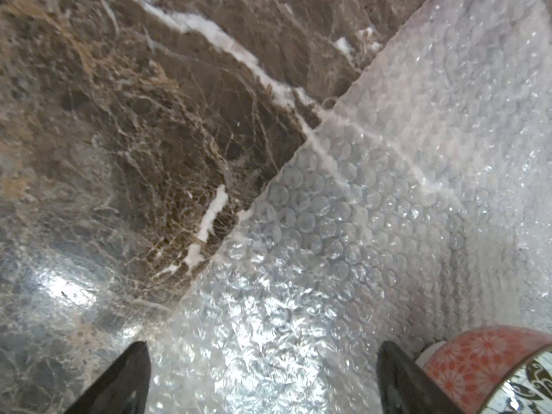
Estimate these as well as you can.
The bubble wrap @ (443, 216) closer than 5.9 cm to the fingertips? Return a boolean. Answer: False
